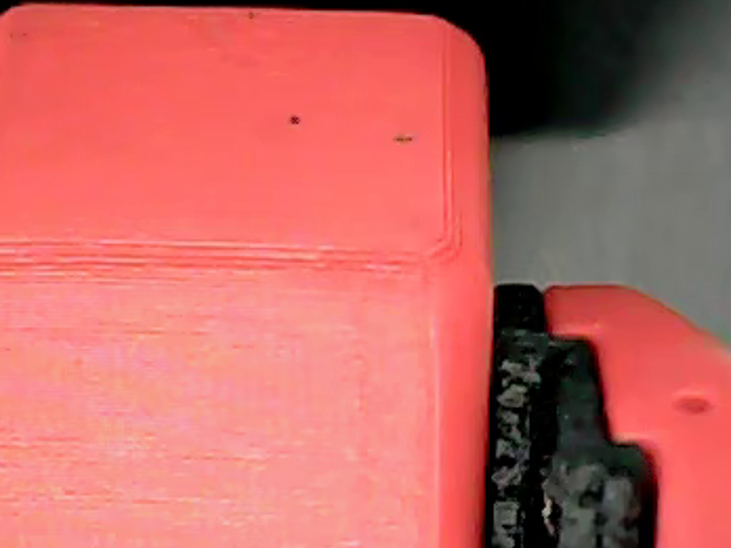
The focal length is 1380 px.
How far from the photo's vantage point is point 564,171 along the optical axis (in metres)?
0.06

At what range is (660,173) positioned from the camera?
63mm

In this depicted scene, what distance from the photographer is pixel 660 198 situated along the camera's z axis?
0.06 metres

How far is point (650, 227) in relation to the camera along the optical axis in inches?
2.53

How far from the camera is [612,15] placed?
0.201 feet

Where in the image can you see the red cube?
(206, 378)

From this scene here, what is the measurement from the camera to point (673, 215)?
64mm
